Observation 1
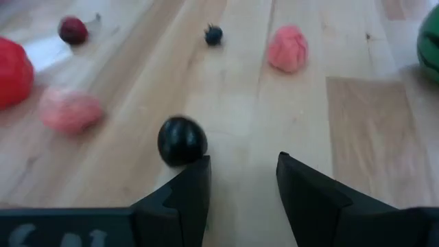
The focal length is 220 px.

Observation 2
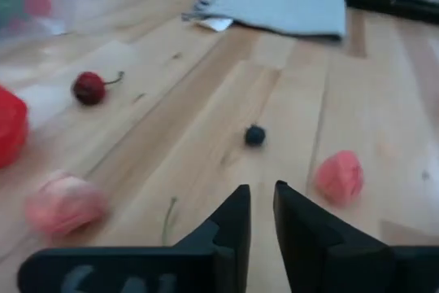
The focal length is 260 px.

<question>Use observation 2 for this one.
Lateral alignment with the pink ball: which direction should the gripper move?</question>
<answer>Left</answer>
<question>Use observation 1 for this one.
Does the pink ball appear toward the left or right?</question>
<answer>Right</answer>
